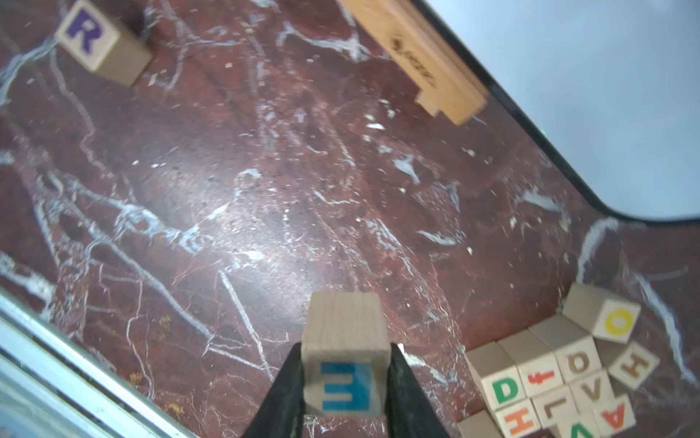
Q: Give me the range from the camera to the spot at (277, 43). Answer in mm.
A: approximately 182 mm
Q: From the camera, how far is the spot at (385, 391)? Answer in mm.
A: approximately 79 mm
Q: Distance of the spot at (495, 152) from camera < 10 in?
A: yes
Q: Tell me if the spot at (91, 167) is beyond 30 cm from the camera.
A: no
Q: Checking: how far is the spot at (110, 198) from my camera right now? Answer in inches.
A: approximately 7.9 in
